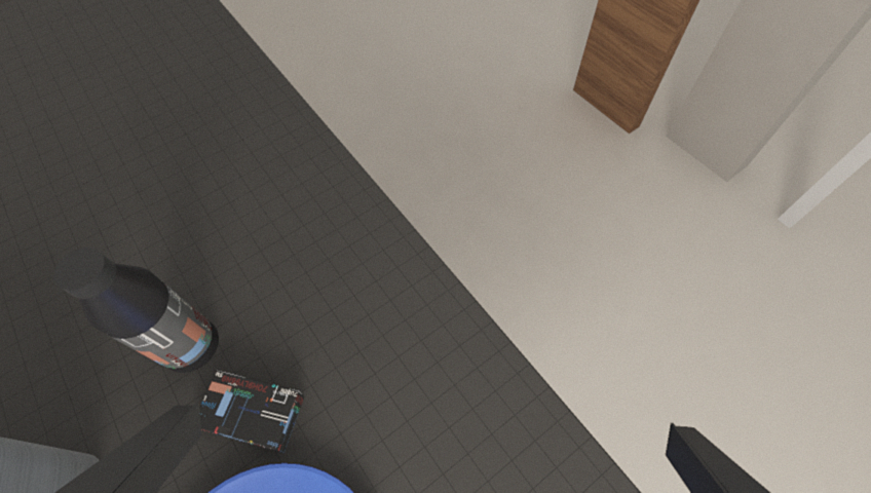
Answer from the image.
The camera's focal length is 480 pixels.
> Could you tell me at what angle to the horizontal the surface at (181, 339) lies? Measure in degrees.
90°
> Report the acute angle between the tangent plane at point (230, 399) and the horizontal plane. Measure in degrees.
0°
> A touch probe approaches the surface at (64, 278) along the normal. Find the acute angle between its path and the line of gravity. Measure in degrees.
0°
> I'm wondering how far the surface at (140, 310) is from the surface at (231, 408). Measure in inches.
4.2 inches
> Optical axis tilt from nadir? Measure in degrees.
30°
